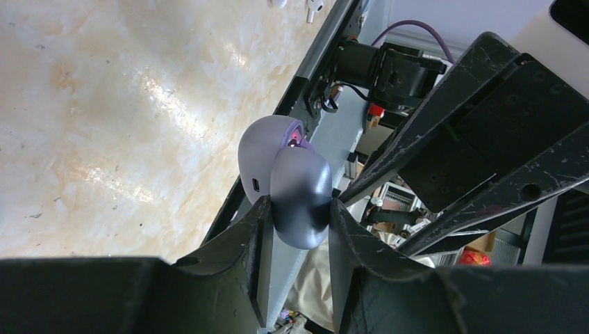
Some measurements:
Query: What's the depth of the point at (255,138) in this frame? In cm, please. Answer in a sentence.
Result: The distance between the lens and the point at (255,138) is 13.7 centimeters.
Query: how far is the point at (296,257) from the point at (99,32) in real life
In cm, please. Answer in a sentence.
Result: The distance separating the point at (99,32) and the point at (296,257) is roughly 69.9 centimeters.
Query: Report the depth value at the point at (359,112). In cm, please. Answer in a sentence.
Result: From the viewpoint of this photo, the point at (359,112) is 83.8 centimeters away.
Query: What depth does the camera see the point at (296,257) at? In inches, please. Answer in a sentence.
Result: In camera coordinates, the point at (296,257) has a depth of 30.4 inches.
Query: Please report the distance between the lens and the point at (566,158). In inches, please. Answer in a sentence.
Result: Measured from the camera, the point at (566,158) is 5.4 inches away.
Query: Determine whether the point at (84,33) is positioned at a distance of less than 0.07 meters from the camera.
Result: no
